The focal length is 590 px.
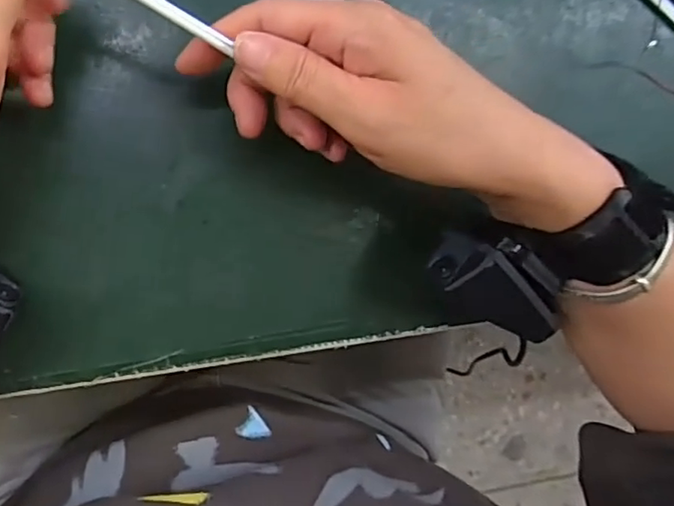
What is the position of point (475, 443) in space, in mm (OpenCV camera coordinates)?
(232, 329, 1166)

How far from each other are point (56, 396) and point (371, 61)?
327 mm

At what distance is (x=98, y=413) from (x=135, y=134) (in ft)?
0.794

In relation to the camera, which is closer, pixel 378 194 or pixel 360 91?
pixel 360 91

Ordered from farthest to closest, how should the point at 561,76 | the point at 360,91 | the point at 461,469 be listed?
the point at 461,469, the point at 561,76, the point at 360,91

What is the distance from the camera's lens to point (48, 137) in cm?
26.0

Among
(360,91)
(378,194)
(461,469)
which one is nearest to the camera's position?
(360,91)

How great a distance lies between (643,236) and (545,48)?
127 mm

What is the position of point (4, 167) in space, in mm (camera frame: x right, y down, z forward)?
(-157, -40, 252)

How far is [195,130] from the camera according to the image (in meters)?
0.278

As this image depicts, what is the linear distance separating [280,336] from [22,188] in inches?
5.74

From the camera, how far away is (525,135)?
22.7 cm

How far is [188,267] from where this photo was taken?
28.6 cm

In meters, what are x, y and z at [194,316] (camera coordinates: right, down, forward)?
(-0.071, 0.031, 0.289)

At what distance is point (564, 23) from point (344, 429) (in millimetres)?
267

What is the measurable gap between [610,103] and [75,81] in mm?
287

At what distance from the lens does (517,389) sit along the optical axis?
46.81 inches

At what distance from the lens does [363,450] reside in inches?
14.35

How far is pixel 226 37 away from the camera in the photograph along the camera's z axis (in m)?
0.230

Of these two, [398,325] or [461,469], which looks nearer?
[398,325]

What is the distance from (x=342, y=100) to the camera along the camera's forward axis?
0.221 meters

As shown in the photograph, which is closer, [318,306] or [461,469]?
[318,306]

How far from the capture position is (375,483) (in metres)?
0.327
